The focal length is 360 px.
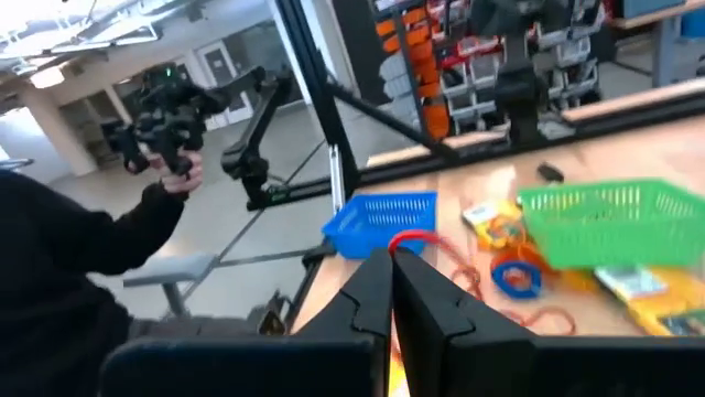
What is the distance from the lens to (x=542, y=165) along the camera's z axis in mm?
579

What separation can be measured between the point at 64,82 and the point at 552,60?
564.0 cm

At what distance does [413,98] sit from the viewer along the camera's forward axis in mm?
2679

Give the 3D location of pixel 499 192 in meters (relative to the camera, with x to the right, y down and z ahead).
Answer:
(0.238, -0.013, 0.582)

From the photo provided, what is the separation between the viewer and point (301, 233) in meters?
2.50

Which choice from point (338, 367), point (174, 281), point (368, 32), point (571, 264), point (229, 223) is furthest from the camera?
point (368, 32)

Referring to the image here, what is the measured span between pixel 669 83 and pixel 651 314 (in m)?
2.69

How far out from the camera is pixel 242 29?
471.3cm

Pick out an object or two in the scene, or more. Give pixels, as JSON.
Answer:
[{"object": "red rubber band", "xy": [415, 234]}]

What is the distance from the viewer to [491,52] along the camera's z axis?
2.06m

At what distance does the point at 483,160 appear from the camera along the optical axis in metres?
0.70

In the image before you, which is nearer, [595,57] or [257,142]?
[257,142]

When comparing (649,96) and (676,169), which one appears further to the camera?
(649,96)

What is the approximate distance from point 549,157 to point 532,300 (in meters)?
0.36

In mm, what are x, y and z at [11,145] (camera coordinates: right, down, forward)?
(-4275, -685, 4375)

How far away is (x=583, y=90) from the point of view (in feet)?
6.62

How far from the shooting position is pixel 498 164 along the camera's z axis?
0.67m

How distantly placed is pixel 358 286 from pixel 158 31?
18.687 ft
